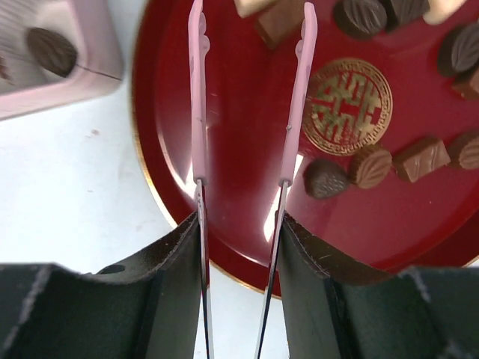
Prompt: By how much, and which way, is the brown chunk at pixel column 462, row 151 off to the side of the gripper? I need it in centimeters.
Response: 16.2 right

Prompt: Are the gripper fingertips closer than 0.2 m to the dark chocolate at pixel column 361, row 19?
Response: yes

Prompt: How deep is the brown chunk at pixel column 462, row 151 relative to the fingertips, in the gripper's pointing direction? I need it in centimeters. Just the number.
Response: 6.9

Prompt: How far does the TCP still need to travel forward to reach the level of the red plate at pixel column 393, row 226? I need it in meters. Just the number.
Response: 0.040

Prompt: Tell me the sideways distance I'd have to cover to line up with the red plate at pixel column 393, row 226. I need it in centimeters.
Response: 12.4 right

